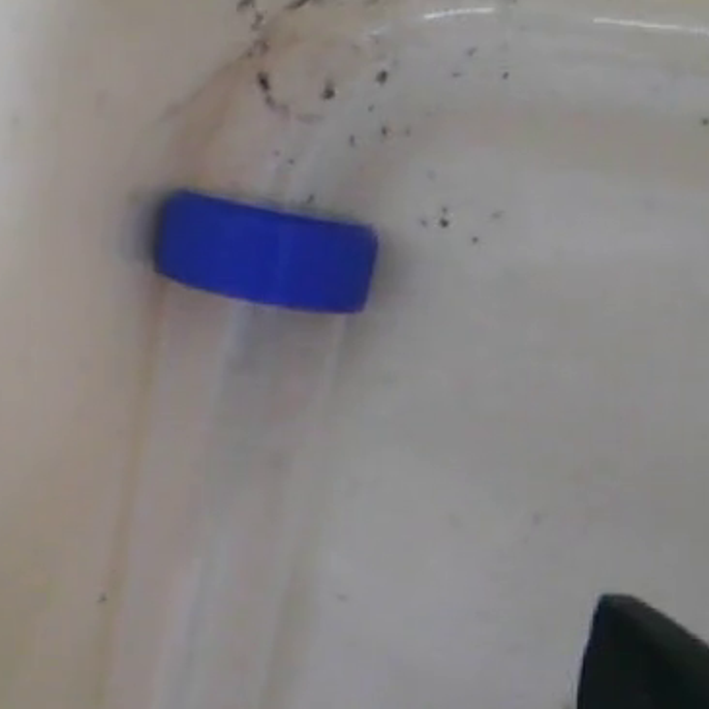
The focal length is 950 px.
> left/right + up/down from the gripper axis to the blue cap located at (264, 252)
left: 0.1 centimeters and up: 4.7 centimeters
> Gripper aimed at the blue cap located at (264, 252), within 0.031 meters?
no
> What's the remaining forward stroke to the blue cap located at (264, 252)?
2.9 centimeters
